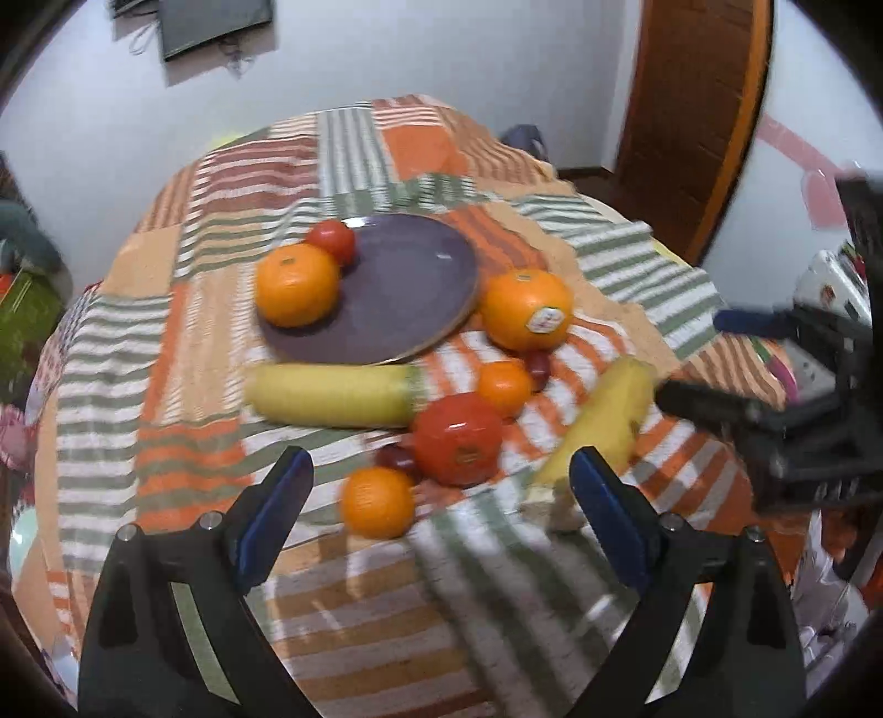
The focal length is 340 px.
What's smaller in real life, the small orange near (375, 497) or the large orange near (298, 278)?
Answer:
small orange
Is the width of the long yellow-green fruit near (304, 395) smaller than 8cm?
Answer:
Yes
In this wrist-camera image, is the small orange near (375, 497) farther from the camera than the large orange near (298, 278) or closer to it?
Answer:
closer
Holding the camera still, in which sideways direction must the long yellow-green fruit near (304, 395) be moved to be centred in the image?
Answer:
right
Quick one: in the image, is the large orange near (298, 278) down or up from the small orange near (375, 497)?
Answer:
up
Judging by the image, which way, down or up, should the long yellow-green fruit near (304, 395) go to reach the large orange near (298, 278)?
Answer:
up
